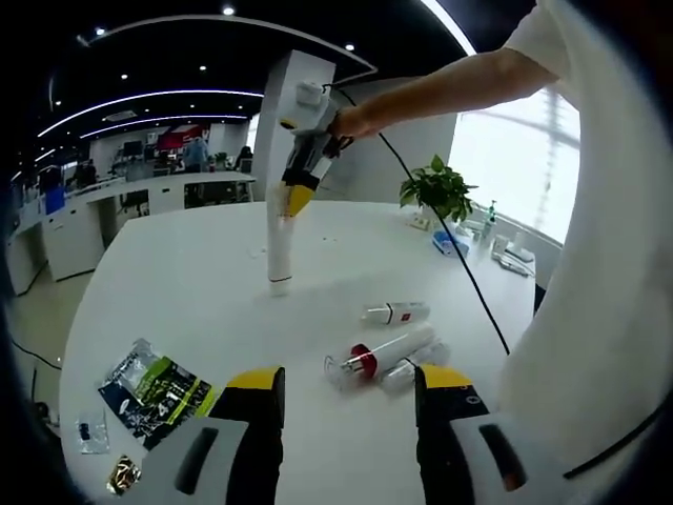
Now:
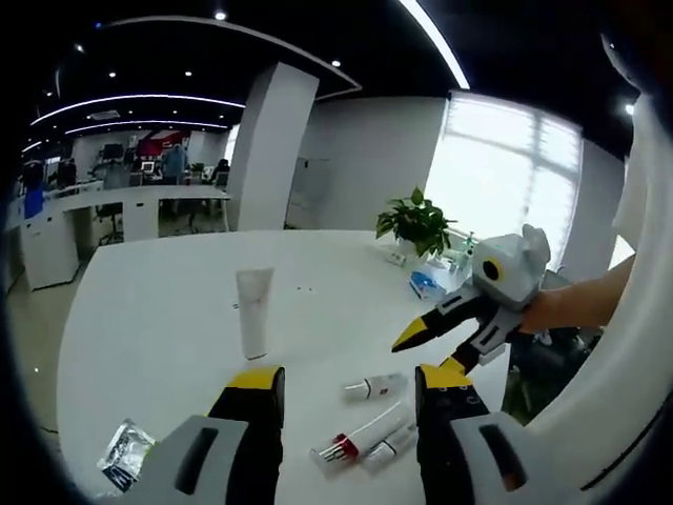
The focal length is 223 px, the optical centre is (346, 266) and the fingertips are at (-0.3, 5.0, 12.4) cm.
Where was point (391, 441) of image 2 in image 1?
[414, 359]
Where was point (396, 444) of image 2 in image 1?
[419, 362]
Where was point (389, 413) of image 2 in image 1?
[412, 334]
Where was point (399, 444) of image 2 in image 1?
[421, 362]
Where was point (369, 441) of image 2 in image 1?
[390, 356]
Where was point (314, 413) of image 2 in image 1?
[332, 334]
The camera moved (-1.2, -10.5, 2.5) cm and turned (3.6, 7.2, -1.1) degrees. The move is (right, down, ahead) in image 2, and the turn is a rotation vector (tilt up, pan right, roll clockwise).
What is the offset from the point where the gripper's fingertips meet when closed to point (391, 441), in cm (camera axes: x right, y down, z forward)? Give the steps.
In image 1: (414, 359)
Lens distortion: too large to triangulate
Depth ≈ 23.0 cm
Right of the camera ≈ 6.2 cm
Down from the camera ≈ 23.9 cm
From the fingertips = (right, down, depth) − fingertips = (6.2, 23.9, 23.0) − (-0.3, 5.0, 12.4) = (6.5, 18.9, 10.6) cm
Would closing now pinch that exact spot? no
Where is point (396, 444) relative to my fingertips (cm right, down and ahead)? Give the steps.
In image 1: (419, 362)
Lens distortion: too large to triangulate
Depth ≈ 22.4 cm
Right of the camera ≈ 6.9 cm
Down from the camera ≈ 24.2 cm
From the fingertips = (right, down, depth) − fingertips = (6.9, 24.2, 22.4) − (-0.3, 5.0, 12.4) = (7.2, 19.2, 10.0) cm
Would closing now pinch that exact spot? no
